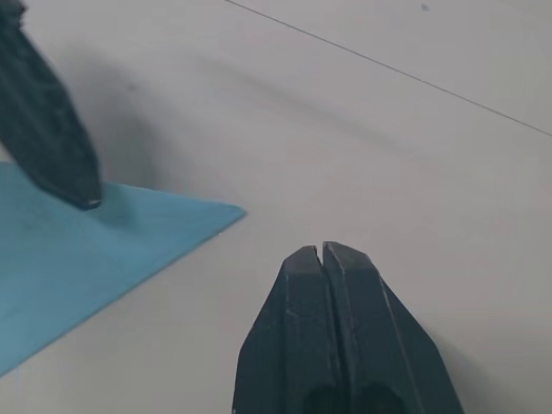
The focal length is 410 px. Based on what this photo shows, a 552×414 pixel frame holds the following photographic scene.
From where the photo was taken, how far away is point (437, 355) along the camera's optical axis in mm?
63

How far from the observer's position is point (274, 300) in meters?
0.074

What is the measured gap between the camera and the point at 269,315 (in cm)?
7.1

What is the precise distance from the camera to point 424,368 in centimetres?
6.0

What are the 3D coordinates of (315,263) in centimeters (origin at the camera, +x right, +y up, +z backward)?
(0.8, -1.1, -8.1)

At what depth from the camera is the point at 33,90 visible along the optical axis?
0.135 m

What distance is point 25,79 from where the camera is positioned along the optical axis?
0.445 feet

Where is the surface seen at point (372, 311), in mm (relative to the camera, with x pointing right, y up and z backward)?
(16, -17, -66)

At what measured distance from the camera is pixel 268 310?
0.072 meters

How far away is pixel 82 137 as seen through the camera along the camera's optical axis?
0.138 meters

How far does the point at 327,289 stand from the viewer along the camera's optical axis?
0.239 feet

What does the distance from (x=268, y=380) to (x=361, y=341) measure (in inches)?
0.59

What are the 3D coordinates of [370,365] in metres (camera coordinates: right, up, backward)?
(0.013, -0.023, -0.058)
